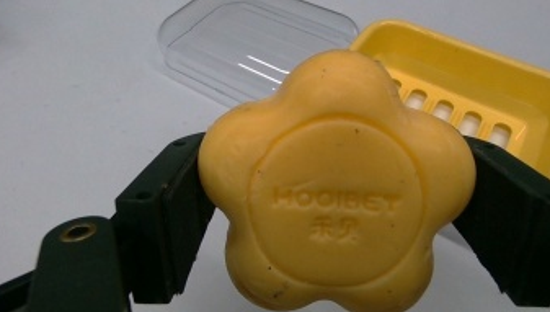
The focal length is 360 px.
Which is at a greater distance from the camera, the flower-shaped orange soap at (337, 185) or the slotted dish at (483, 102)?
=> The slotted dish
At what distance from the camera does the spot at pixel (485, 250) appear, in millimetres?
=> 78 mm
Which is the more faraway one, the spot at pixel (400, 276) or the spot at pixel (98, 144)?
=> The spot at pixel (98, 144)
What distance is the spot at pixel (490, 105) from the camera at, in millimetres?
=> 207 mm
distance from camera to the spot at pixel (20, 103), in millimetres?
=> 249 mm
